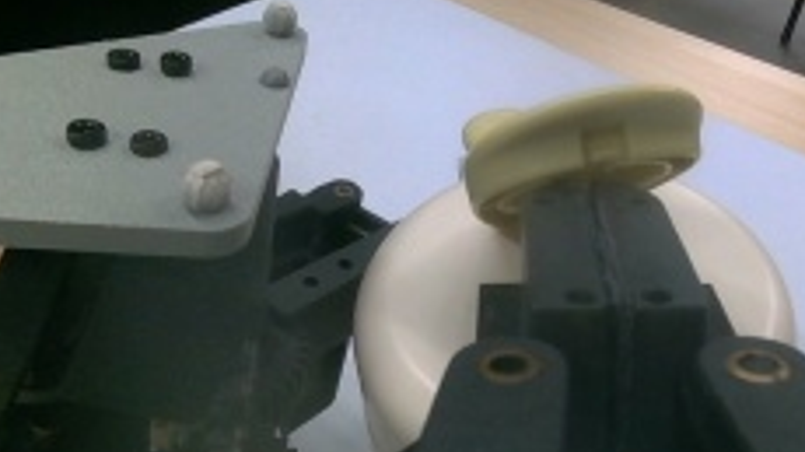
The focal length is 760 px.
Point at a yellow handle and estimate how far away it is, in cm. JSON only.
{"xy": [582, 148], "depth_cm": 10.4}
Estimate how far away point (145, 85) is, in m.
0.10
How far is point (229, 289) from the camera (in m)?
0.10
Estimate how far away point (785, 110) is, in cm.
42.1
